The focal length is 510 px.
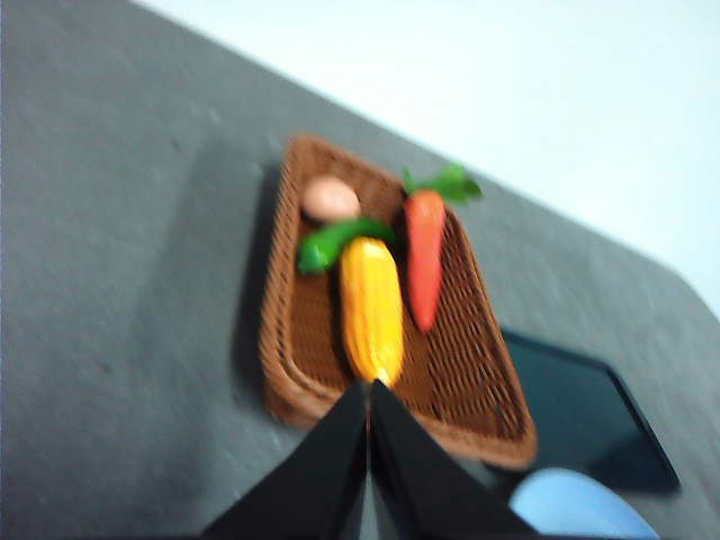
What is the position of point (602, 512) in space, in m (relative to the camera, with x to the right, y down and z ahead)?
(0.183, 0.189, 0.401)

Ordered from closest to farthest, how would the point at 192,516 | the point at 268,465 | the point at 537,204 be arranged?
1. the point at 192,516
2. the point at 268,465
3. the point at 537,204

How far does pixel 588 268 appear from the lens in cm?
82.8

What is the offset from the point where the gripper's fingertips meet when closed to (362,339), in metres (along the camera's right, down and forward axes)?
(-0.005, 0.016, 0.219)

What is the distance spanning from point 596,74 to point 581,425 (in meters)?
0.534

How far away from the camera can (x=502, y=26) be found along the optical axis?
2.284ft

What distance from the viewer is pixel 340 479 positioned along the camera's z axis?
8.0 centimetres

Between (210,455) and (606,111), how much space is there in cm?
78.6

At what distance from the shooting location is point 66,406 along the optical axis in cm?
25.8

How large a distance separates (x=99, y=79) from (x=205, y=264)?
0.226 m

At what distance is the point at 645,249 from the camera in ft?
3.435

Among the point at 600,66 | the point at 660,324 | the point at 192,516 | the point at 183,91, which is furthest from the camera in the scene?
the point at 660,324

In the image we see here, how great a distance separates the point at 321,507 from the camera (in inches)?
2.84

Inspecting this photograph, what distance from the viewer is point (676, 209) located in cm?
98.1

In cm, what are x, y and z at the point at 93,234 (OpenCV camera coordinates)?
(-18.2, -2.4, 34.1)

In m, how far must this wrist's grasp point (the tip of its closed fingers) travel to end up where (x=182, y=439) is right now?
0.195

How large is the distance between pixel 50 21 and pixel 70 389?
39.9cm

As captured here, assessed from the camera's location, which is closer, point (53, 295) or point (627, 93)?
point (53, 295)

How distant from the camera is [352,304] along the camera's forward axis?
1.203 ft

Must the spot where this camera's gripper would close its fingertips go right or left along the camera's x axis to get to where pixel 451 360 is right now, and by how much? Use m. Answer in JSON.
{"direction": "right", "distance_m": 0.066}

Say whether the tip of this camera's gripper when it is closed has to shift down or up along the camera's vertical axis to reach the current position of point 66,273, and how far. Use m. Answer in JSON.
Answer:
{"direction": "up", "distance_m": 0.028}

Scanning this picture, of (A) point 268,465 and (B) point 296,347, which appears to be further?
(B) point 296,347

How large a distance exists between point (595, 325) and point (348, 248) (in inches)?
16.60

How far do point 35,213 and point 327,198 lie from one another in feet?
0.715

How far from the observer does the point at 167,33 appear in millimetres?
599

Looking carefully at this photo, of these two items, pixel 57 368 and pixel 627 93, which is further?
pixel 627 93

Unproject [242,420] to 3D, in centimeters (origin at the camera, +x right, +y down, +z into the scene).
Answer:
(-7.5, 8.9, 30.6)
